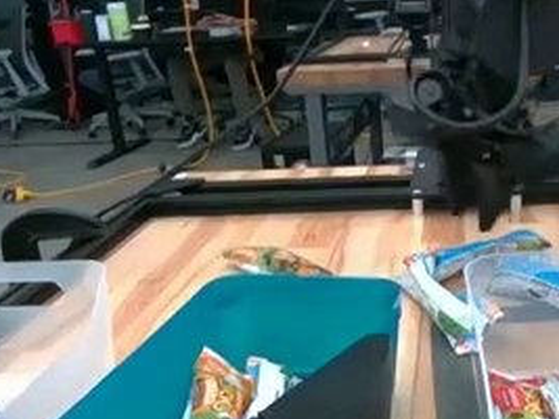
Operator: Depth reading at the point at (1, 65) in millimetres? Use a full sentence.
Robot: From the lens, the point at (1, 65) is about 4401 millimetres away.
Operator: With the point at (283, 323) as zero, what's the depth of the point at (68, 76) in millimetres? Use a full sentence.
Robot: Behind the point at (283, 323), at a greater camera distance, sits the point at (68, 76), by 3713 millimetres.
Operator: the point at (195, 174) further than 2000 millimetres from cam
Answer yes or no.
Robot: No.
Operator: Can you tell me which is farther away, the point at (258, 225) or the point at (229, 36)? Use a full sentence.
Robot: Checking the point at (258, 225) against the point at (229, 36), the farther from the camera turns out to be the point at (229, 36).
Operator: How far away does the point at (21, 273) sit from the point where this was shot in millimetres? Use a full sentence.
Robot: Along the camera's viewing axis, the point at (21, 273) is 487 millimetres out.
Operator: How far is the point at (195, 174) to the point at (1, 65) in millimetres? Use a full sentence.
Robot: The direct distance between the point at (195, 174) and the point at (1, 65) works out to 3811 millimetres.
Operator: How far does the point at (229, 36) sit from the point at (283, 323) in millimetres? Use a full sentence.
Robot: The vector from the point at (283, 323) to the point at (229, 36) has a length of 3320 millimetres.
